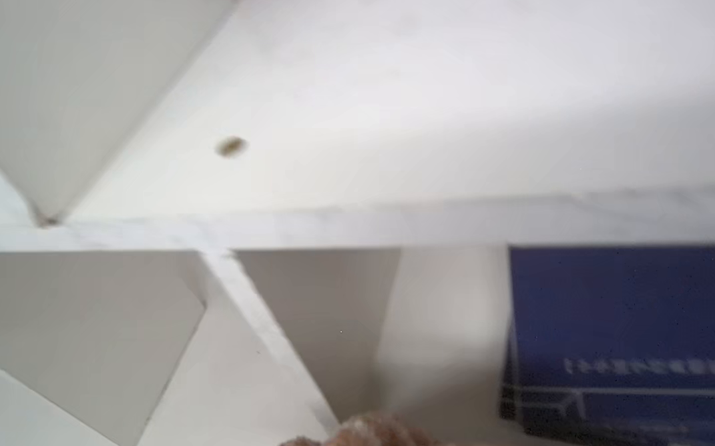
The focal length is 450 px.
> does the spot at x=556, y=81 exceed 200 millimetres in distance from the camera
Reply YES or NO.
NO.
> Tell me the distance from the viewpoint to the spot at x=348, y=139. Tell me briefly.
The depth of the spot at x=348, y=139 is 112 millimetres.
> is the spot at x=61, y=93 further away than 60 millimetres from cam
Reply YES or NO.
YES.
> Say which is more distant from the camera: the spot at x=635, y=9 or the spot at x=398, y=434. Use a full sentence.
When the spot at x=635, y=9 and the spot at x=398, y=434 are compared by camera distance, the farther is the spot at x=635, y=9.
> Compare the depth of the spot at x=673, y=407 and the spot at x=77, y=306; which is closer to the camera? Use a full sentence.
Measured from the camera, the closer of the spot at x=673, y=407 and the spot at x=77, y=306 is the spot at x=673, y=407.
